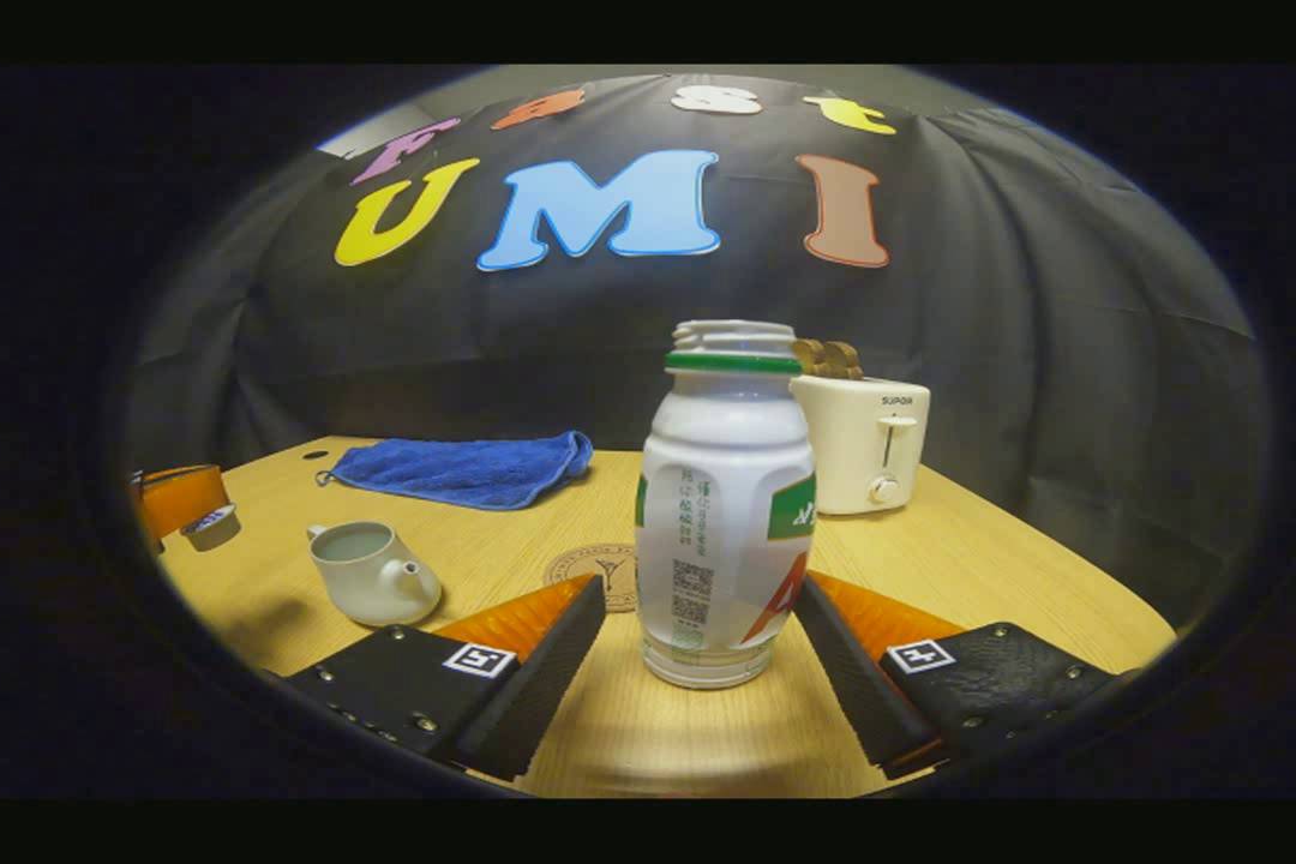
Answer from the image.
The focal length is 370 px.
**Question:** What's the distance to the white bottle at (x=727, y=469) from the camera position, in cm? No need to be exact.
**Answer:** 10 centimetres

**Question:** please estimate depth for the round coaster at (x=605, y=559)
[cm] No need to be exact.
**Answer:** 27 centimetres

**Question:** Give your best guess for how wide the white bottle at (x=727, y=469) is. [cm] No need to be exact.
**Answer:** 6 centimetres

